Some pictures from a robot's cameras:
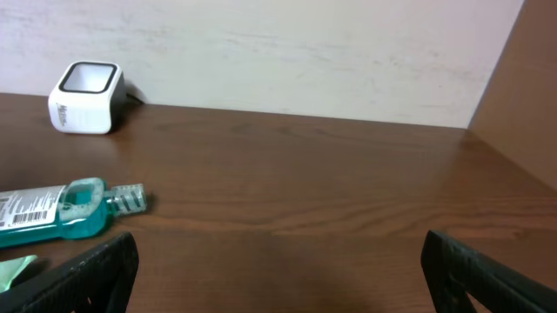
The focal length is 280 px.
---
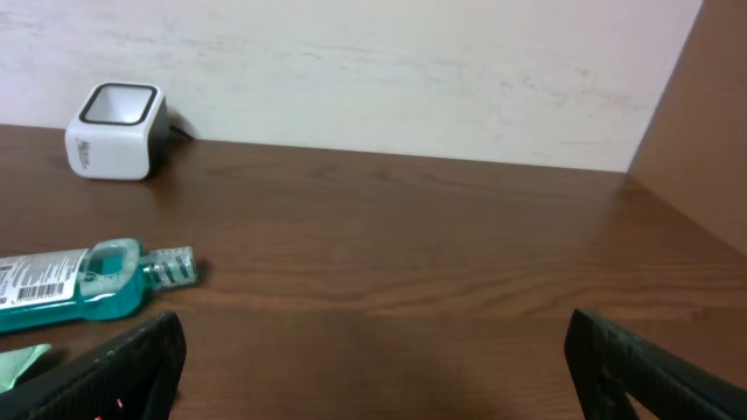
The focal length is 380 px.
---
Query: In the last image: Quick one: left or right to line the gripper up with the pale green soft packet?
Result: left
